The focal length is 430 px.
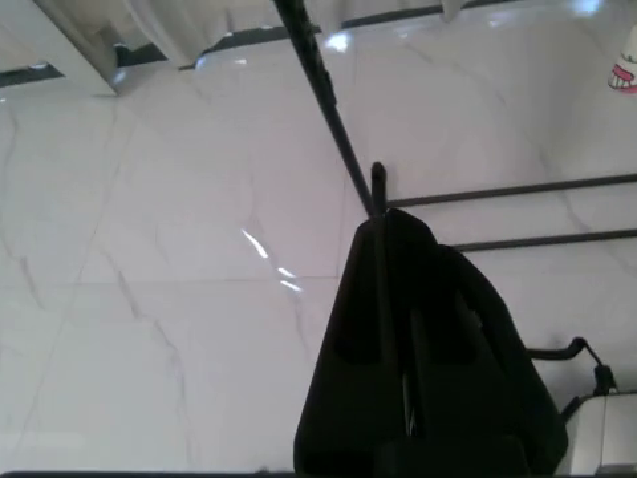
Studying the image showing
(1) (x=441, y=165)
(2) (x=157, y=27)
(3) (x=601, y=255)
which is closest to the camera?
(3) (x=601, y=255)

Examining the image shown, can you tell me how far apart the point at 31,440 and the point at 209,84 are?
1.18 meters

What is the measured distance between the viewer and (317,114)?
1.33 m

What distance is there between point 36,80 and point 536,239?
1971mm

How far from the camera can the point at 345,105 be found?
1314 mm

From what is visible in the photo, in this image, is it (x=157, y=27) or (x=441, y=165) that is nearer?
(x=441, y=165)

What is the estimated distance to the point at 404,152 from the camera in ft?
3.89

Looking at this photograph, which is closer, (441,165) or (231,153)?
(441,165)

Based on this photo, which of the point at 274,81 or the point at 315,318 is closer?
the point at 315,318

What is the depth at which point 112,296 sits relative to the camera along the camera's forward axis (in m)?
1.26

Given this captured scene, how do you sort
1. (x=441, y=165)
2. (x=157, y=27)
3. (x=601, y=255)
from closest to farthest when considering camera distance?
(x=601, y=255) → (x=441, y=165) → (x=157, y=27)

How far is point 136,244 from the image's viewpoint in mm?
1320

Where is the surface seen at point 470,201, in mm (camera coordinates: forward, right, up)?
(1060, 384, 95)

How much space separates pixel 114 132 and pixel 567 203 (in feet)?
4.83

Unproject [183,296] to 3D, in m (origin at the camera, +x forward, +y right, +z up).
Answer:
(1.189, -0.361, -0.156)

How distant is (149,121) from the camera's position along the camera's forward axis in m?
1.55

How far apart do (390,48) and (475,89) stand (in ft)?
1.09

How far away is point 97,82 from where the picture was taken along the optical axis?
1630mm

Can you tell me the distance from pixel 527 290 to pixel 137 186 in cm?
119.4

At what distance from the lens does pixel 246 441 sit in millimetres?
970

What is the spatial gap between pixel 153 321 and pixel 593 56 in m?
1.42

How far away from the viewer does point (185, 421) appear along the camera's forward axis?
1.03m

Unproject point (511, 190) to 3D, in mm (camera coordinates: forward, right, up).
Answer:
(1037, 482, 121)
